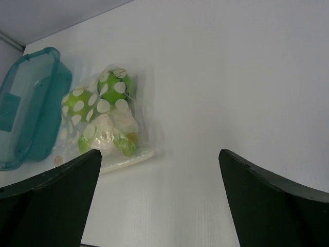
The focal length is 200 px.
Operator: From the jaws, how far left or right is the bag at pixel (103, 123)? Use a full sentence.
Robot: The horizontal offset in the image from the tool tip to the bag at pixel (103, 123) is 11.6 cm left.
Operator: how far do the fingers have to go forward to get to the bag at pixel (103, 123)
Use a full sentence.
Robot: For the fingertips to be even with the bag at pixel (103, 123), the arm must advance 17.8 cm.
